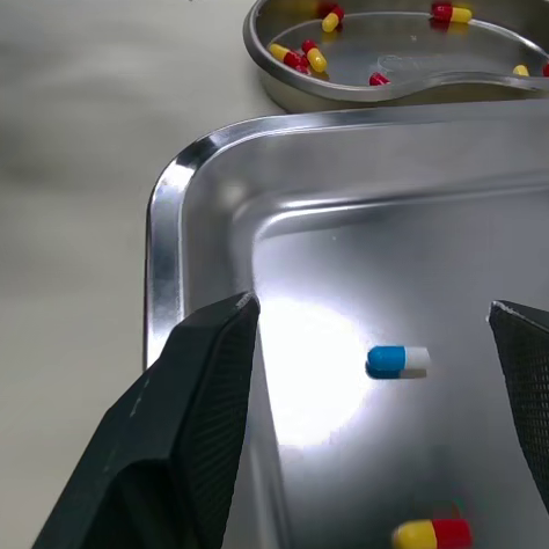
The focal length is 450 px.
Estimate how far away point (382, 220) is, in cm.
18.8
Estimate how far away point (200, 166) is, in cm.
15.4
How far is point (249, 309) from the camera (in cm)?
9.6
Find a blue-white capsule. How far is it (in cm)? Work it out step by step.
Position in the image: (388, 361)
Edge pixels: (397, 346), (397, 378)
Span in pixels = 378 − 346 = 32 px
Physical span ≈ 1.1 cm
Depth = focal length × physical span ÷ span in pixels = 450 × 1.1 ÷ 32 = 15.5 cm
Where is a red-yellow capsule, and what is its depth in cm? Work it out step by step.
Position in the image: (426, 537)
Edge pixels: (393, 537), (471, 537)
Span in pixels = 471 − 393 = 78 px
Physical span ≈ 2.0 cm
Depth = focal length × physical span ÷ span in pixels = 450 × 2.0 ÷ 78 = 11.5 cm
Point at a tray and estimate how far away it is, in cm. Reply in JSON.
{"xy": [434, 63], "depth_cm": 27.2}
